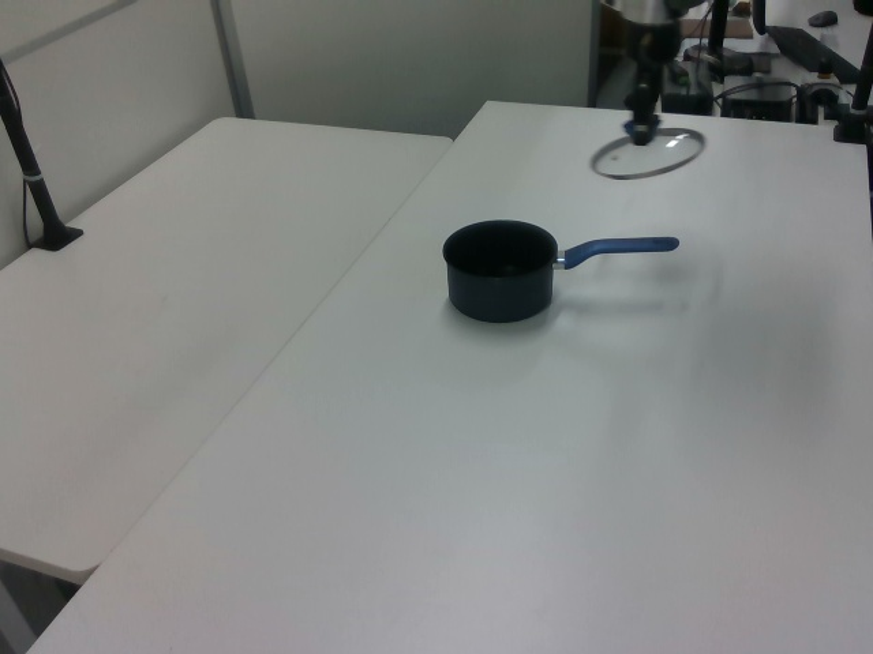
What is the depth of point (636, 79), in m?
1.184
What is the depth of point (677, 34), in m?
1.134
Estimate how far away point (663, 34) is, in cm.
112.2
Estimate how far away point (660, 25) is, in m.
1.120
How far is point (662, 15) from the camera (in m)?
1.100
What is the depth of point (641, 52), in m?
1.142
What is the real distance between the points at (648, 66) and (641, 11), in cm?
7.6
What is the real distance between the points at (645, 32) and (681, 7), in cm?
12.7
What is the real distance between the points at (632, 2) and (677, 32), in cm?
7.8
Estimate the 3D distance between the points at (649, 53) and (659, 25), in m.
0.038
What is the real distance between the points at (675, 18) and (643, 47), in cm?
5.5
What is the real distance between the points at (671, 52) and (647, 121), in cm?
9.7
